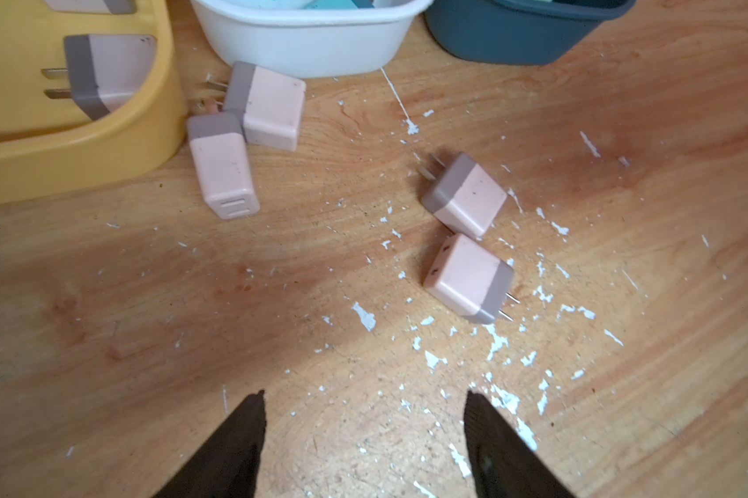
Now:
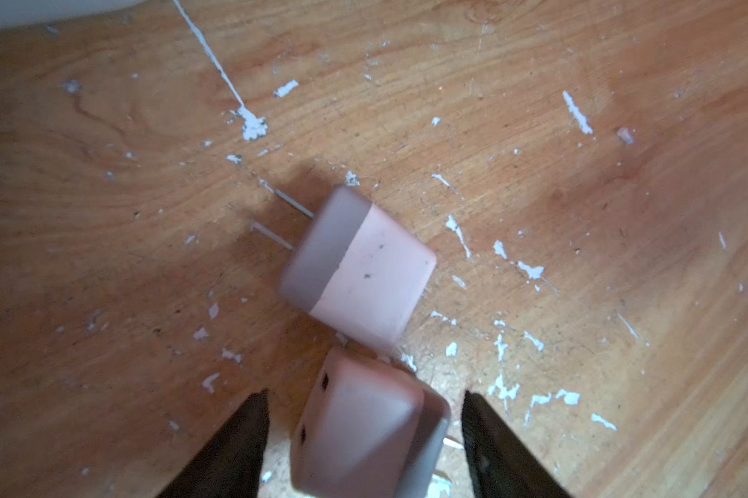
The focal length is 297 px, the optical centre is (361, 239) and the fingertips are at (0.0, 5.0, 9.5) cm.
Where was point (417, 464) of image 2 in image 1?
[495, 288]
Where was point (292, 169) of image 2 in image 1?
[430, 150]
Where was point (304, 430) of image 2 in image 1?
[436, 269]
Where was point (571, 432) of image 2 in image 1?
[589, 336]
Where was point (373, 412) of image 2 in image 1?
[477, 257]
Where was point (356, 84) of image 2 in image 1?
[461, 114]
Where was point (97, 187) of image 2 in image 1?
[346, 145]
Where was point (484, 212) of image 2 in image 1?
[530, 190]
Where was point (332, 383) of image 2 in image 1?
[452, 245]
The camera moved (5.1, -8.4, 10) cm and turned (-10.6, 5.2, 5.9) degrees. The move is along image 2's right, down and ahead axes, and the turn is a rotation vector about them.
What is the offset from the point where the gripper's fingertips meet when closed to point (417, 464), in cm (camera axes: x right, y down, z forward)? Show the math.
In image 1: (495, 288)
Lens distortion: small
Corrected for the turn = (495, 288) rotated by (10.6, -5.2, -5.9) degrees = (464, 220)
Parallax in y = 220 - 464 = -244 px
Pixels from centre = 220 - 239 = -19 px
Depth = (focal length * move down - pixels from centre * move ahead) / parallax = (297 * (-8.4) - (-19) * 10) / (-244) = (-2494.8 - (-190)) / (-244) = -2304.8 / (-244) = 9.4 cm
Right of the camera ≈ 1.8 cm
Down from the camera ≈ 6.7 cm
From the fingertips = (right, down, depth) - fingertips = (1.8, 6.7, 9.4) - (0.0, 5.0, 9.5) = (1.8, 1.7, -0.1) cm
Is that point where the fingertips would close? maybe
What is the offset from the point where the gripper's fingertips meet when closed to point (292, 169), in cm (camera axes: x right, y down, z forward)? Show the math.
In image 1: (430, 150)
Lens distortion: small
Corrected for the turn = (430, 150) rotated by (10.6, -5.2, -5.9) degrees = (393, 82)
Parallax in x = 393 - 292 = 101 px
Pixels from centre = 393 - 361 = 32 px
Depth = (focal length * move right - pixels from centre * move ahead) / parallax = (297 * 5.1 - 32 * 10) / 101 = (1514.7 - 320) / 101 = 1194.7 / 101 = 11.8 cm
Right of the camera ≈ -2.7 cm
Down from the camera ≈ -2.6 cm
From the fingertips = (right, down, depth) - fingertips = (-2.7, -2.6, 11.8) - (0.0, 5.0, 9.5) = (-2.7, -7.6, 2.3) cm
Is that point where the fingertips would close? no
